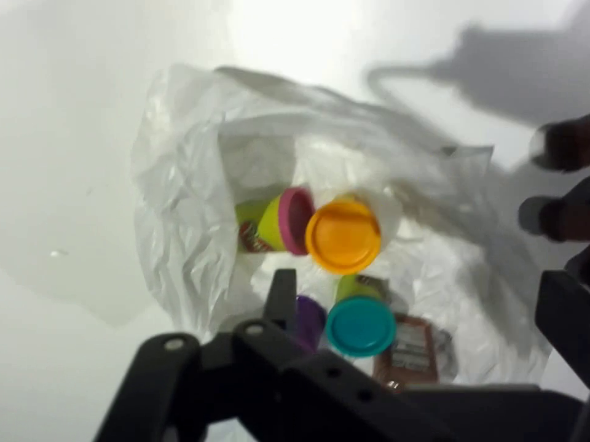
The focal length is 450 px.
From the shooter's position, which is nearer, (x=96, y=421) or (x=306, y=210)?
(x=306, y=210)

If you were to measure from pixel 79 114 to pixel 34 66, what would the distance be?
0.046 m

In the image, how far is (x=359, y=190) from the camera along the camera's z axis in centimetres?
33.8

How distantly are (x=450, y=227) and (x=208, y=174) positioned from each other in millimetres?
184

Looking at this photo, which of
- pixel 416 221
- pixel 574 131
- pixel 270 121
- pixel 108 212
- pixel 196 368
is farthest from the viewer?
pixel 108 212

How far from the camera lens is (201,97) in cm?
27.2

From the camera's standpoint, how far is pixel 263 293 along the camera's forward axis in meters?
0.380

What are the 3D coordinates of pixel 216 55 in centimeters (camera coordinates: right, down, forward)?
(-5.6, -11.9, 33.1)

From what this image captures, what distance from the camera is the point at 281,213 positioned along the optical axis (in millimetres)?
306

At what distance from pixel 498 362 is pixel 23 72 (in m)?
0.434

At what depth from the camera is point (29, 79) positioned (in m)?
0.371

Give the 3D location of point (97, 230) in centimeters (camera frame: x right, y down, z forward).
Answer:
(-17.1, 0.8, 40.9)

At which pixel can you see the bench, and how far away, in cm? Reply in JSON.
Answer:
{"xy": [30, 344], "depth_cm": 47.8}

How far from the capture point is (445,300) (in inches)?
13.95

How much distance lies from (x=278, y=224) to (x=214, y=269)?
0.054 meters

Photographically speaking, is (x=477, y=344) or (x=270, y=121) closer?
(x=270, y=121)

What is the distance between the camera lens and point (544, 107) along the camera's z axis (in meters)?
0.297

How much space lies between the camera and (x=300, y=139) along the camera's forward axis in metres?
0.330
